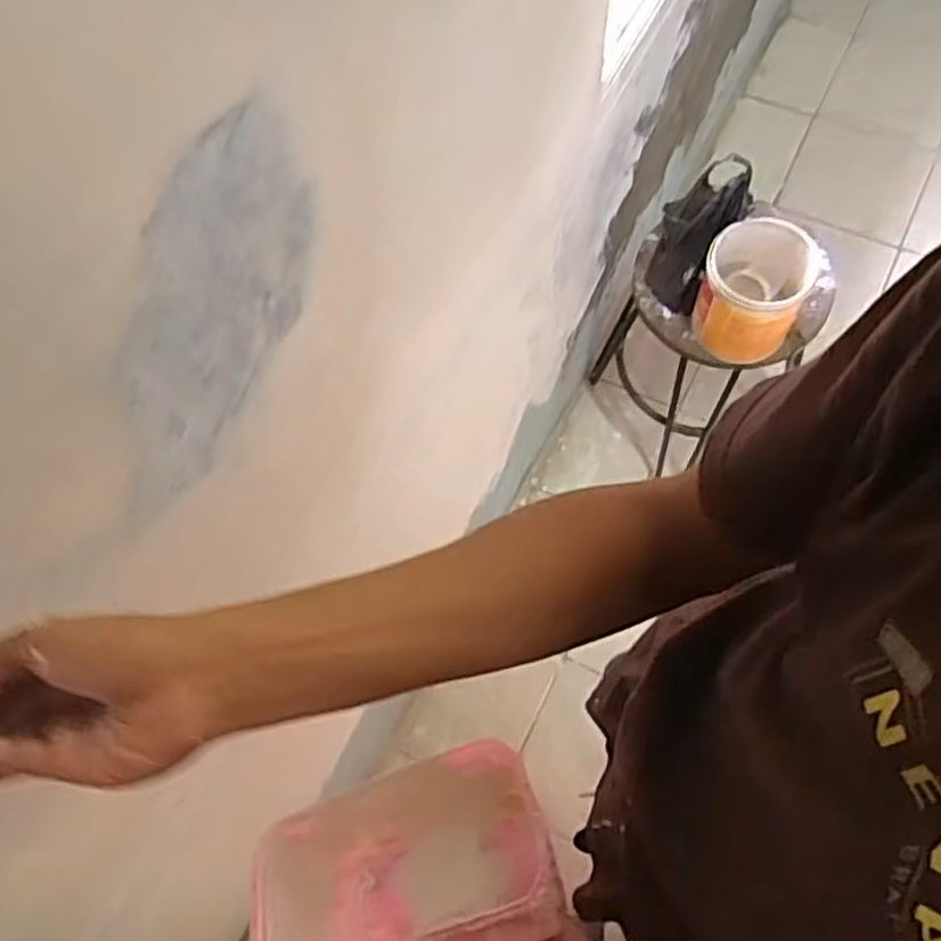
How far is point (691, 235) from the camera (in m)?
1.28
